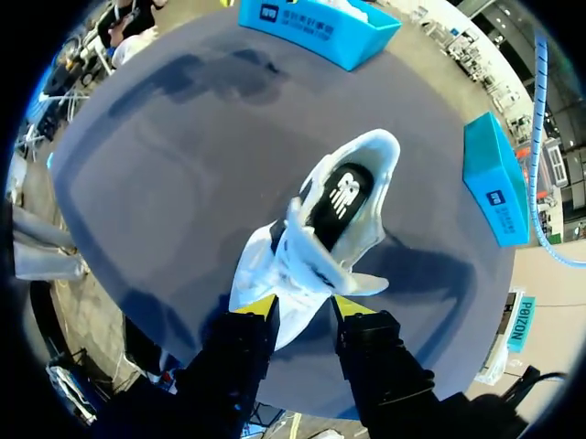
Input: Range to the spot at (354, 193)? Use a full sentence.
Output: The z-distance from the camera to the spot at (354, 193) is 24.0 cm.
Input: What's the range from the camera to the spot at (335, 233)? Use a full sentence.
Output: In camera coordinates, the spot at (335, 233) has a depth of 22.7 cm.
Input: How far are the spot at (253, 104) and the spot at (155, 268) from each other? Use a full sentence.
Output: The 3D distance between the spot at (253, 104) and the spot at (155, 268) comes to 29.6 cm.
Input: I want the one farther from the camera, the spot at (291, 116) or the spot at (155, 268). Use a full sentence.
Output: Depth comparison of the spot at (291, 116) and the spot at (155, 268): the farther is the spot at (291, 116).
